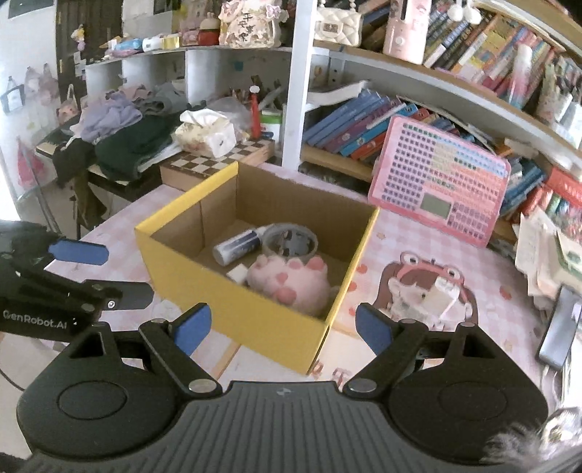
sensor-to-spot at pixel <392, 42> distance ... 40.5 centimeters
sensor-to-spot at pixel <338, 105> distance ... 63.1 centimeters
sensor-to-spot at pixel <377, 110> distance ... 57.6 centimeters
